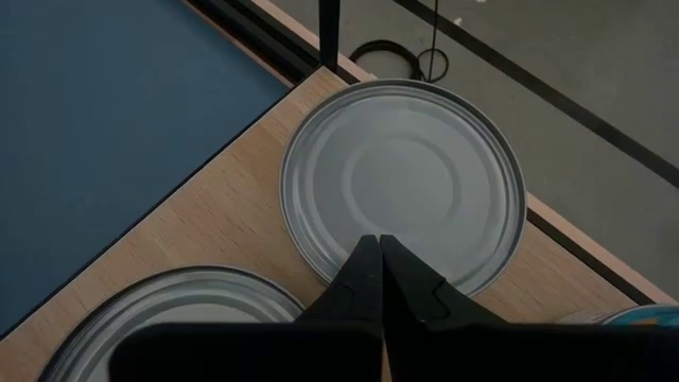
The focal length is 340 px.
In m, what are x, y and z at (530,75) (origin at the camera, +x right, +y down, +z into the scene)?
(0.544, -0.342, 0.992)

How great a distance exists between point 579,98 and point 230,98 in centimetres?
108.6

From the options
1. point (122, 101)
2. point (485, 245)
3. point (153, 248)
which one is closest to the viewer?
point (485, 245)

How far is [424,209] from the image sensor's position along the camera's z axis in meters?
0.118

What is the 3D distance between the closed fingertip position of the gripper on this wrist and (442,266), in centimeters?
2.4

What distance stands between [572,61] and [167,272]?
4.097 feet

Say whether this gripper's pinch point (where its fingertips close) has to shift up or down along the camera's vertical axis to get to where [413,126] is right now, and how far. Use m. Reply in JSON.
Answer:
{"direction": "up", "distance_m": 0.043}

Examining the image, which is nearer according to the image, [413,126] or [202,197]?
[413,126]

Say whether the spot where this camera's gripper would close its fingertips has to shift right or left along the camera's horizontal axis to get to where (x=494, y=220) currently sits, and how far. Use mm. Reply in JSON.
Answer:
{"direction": "right", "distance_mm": 41}

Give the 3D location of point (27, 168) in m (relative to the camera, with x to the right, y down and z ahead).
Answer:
(-0.178, -0.014, 0.192)

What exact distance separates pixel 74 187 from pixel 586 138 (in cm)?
109.8

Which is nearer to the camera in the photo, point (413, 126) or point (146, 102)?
point (413, 126)

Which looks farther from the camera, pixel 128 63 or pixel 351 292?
pixel 128 63

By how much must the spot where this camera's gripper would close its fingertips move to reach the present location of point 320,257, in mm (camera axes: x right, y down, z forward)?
(-18, 2, 3)

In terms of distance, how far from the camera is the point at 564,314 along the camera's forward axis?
0.133 m

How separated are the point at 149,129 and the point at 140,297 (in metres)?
0.137

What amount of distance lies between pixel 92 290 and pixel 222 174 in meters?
0.065

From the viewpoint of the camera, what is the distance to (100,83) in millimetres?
214

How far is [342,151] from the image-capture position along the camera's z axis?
0.123 meters

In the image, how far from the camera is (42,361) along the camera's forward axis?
121 mm

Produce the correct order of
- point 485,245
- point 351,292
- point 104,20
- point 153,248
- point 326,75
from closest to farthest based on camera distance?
point 351,292 < point 485,245 < point 153,248 < point 326,75 < point 104,20

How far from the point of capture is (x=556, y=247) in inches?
5.64

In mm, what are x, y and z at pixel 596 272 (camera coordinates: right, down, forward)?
(105, 32, 141)

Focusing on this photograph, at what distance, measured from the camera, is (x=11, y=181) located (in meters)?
0.189

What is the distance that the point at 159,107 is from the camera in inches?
8.26

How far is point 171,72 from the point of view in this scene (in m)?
0.219

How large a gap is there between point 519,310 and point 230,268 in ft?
0.359
